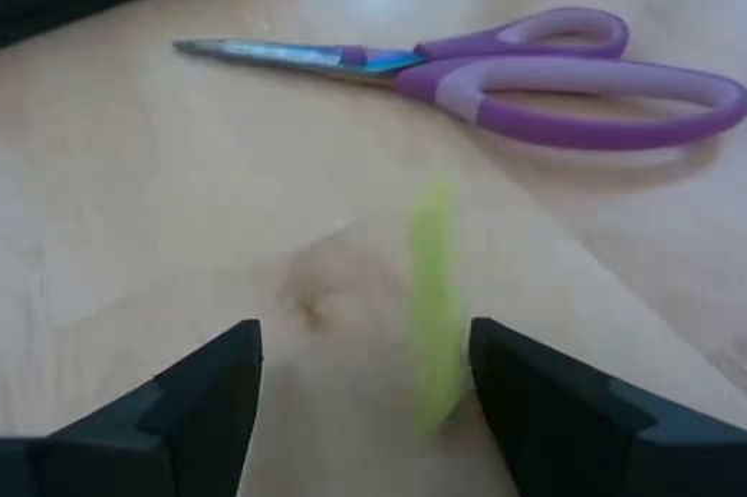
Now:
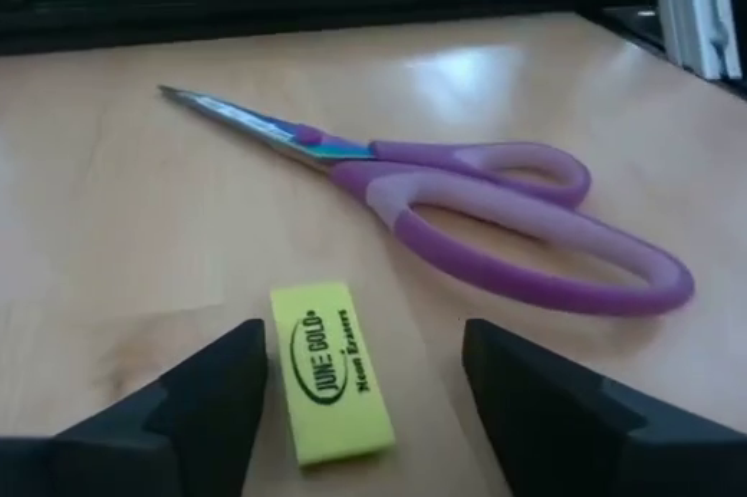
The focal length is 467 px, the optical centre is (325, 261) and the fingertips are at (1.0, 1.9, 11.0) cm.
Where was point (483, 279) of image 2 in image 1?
[574, 142]
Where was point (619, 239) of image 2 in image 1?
[670, 75]
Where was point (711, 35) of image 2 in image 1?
out of view
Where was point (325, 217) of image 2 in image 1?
[401, 125]
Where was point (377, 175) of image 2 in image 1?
[441, 75]
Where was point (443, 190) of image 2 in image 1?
[506, 72]
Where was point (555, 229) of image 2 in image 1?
[612, 82]
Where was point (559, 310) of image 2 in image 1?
[637, 150]
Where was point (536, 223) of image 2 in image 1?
[594, 81]
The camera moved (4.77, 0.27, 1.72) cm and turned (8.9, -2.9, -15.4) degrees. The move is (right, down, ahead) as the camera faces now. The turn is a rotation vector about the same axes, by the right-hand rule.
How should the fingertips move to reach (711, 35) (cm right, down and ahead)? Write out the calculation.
Same point in image 1: out of view, so can't triangulate
Depth ≈ 22.1 cm
Right of the camera ≈ 18.5 cm
Down from the camera ≈ -10.9 cm
From the fingertips = (right, down, depth) - fingertips = (18.5, -10.9, 22.1) - (1.0, 1.9, 11.0) = (17.5, -12.8, 11.1) cm
Is that point where the fingertips would close? no
